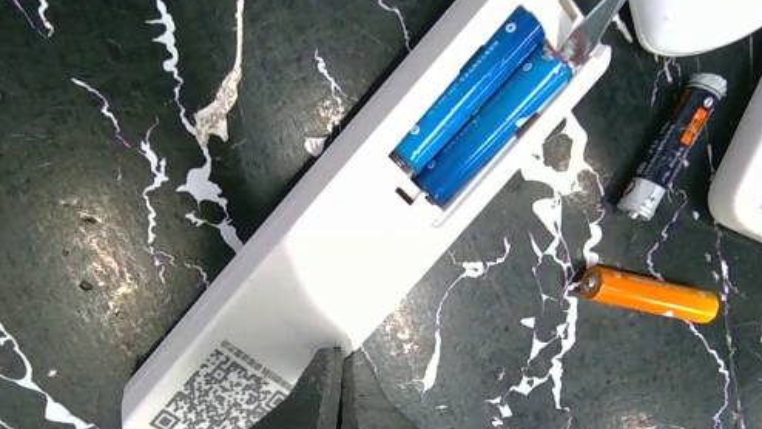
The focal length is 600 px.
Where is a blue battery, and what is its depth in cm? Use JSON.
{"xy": [519, 36], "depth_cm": 13.5}
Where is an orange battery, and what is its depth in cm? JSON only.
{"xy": [617, 287], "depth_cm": 17.5}
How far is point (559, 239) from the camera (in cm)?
17.7
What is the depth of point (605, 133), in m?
0.171
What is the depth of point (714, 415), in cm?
20.6
